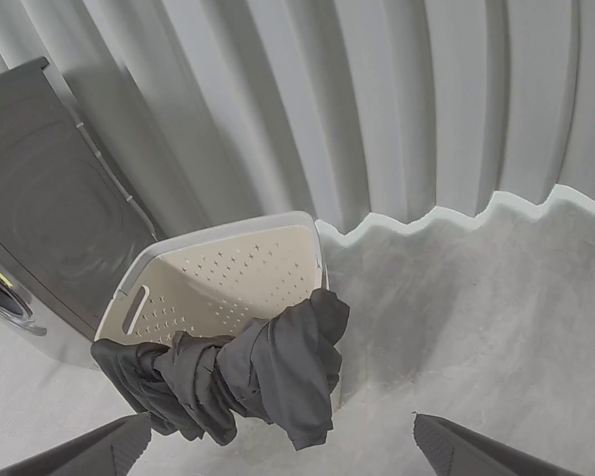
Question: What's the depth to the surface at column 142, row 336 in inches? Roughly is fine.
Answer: 19 in

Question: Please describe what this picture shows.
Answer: The picture shows a light-coloured perforated basket with dark fabric draped over its edge, standing on a grey floor before a pale pleated curtain, with part of a grey appliance-like object at the left and two gripper fingers at the bottom.

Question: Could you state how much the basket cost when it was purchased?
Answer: The price of the basket cannot be determined from the photo.

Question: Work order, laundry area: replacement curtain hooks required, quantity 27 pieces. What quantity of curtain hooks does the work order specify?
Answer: 27 pieces

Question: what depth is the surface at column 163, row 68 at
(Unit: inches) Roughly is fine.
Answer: 27 in

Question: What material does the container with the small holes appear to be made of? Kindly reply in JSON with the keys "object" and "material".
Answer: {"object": "container with small holes", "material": "plastic"}

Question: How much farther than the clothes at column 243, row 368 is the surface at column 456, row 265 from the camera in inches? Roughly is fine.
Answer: 17 in

